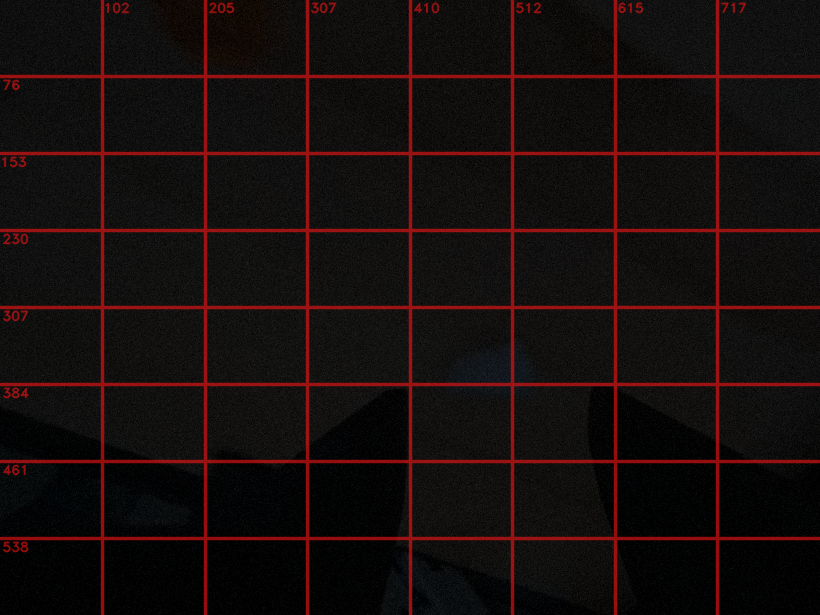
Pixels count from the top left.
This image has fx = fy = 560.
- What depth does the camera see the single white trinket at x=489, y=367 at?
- Its depth is about 172 mm.
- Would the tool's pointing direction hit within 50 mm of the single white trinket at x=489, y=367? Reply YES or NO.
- YES
